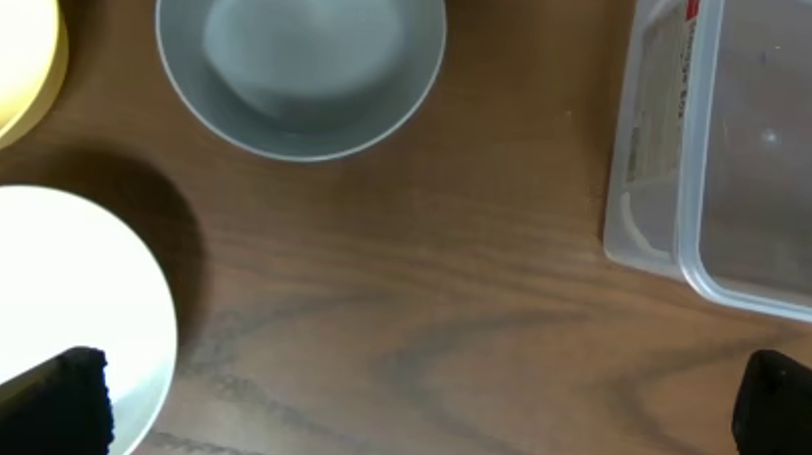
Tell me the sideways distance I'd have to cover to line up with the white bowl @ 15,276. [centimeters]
17.4 left
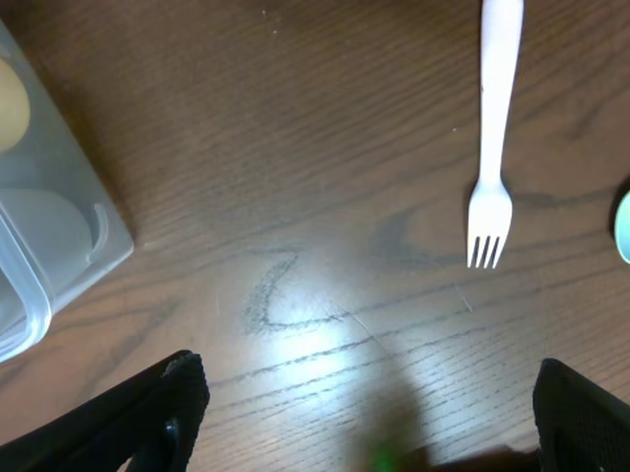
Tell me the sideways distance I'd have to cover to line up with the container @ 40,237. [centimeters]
14.3 left
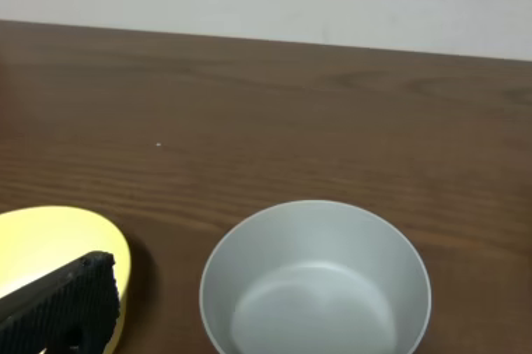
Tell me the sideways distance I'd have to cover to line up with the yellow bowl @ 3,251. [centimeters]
19.2 left
